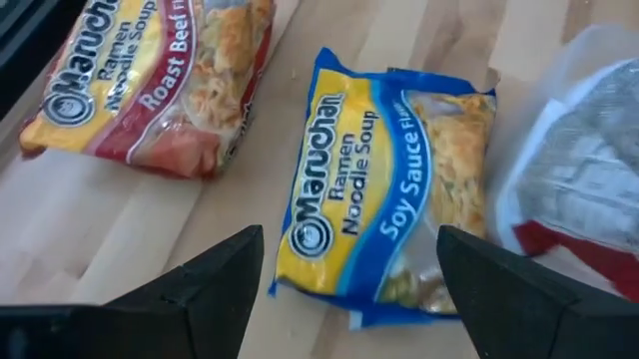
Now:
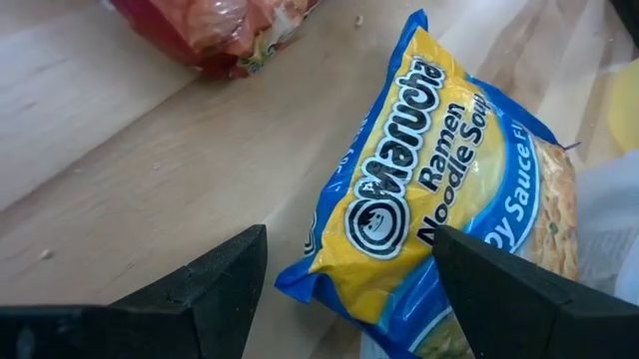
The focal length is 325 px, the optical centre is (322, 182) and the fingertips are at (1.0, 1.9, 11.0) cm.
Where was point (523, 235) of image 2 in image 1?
[422, 204]
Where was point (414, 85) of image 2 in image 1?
[318, 130]
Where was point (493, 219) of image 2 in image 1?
[394, 202]
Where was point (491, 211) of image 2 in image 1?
[391, 197]
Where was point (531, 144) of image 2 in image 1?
[421, 126]
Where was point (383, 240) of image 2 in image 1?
[317, 245]
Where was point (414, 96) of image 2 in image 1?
[318, 139]
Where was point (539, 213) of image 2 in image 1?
[434, 181]
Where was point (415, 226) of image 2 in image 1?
[337, 228]
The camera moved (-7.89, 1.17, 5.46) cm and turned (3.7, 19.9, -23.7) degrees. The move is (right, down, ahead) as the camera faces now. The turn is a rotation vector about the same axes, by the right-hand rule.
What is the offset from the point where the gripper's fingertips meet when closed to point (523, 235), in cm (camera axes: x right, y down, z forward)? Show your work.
Match in image 1: (422, 204)
Lens distortion: small
With the camera's turn undone = (422, 204) rotated by (-3.7, -19.9, 23.7) degrees = (289, 238)
Disparity in x = 289 - 523 = -234 px
Pixels from centre = 289 - 322 = -33 px
Depth = (focal length × move right - pixels from centre × move ahead) / disparity = (325 × (-7.89) - (-33) × 5.46) / (-234) = (-2564.25 - (-180.18)) / (-234) = -2384.07 / (-234) = 10.2 cm
Right of the camera = (x - centre x) × depth / focal length = (523 - 322) × 10.2 / 325 = 6.3 cm
Down from the camera = (y - centre y) × depth / focal length = (235 - 182) × 10.2 / 325 = 1.7 cm
From the fingertips = (right, down, depth) - fingertips = (6.3, 1.7, 10.2) - (1.0, 1.9, 11.0) = (5.3, -0.2, -0.8) cm
Between the fingers? no
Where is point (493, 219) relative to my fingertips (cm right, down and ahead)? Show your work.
Match in image 1: (394, 202)
Lens distortion: small
With the camera's turn undone = (394, 202) rotated by (-3.7, -19.9, 23.7) degrees = (265, 227)
Disparity in x = 265 - 493 = -228 px
Pixels from centre = 265 - 322 = -57 px
Depth = (focal length × move right - pixels from centre × move ahead) / disparity = (325 × (-7.89) - (-57) × 5.46) / (-228) = (-2564.25 - (-311.22)) / (-228) = -2253.03 / (-228) = 9.9 cm
Right of the camera = (x - centre x) × depth / focal length = (493 - 322) × 9.9 / 325 = 5.2 cm
Down from the camera = (y - centre y) × depth / focal length = (219 - 182) × 9.9 / 325 = 1.1 cm
From the fingertips = (right, down, depth) - fingertips = (5.2, 1.1, 9.9) - (1.0, 1.9, 11.0) = (4.2, -0.8, -1.1) cm
Between the fingers? maybe
